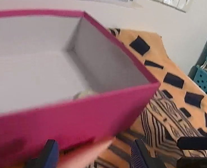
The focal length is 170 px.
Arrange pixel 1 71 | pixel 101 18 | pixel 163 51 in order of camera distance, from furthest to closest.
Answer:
1. pixel 163 51
2. pixel 101 18
3. pixel 1 71

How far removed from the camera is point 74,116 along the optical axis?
163 mm

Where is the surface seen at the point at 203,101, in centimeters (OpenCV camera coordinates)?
(27.5, 4.3, 41.9)

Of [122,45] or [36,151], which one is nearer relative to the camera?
[36,151]

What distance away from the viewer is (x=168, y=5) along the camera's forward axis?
50.9 cm

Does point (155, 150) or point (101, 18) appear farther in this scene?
point (101, 18)

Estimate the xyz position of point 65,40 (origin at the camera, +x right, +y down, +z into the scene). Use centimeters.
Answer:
(-8.5, -9.9, 37.3)

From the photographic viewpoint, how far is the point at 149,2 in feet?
1.539

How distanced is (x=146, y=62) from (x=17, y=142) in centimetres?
41.1

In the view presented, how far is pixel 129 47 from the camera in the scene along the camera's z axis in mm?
475

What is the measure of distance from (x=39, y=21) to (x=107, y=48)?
144mm

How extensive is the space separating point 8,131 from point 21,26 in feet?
0.787

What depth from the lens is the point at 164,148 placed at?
0.266m

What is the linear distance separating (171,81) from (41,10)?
0.360 metres

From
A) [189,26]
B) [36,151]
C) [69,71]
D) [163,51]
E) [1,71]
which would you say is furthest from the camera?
[189,26]

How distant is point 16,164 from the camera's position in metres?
0.172

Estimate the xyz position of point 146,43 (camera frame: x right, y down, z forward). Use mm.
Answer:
(131, -127, 511)

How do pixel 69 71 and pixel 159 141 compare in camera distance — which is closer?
pixel 159 141

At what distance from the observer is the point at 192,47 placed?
2.501 feet

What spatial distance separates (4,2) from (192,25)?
0.690m

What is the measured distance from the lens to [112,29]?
454mm

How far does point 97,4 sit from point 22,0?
183 mm

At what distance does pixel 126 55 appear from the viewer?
267mm
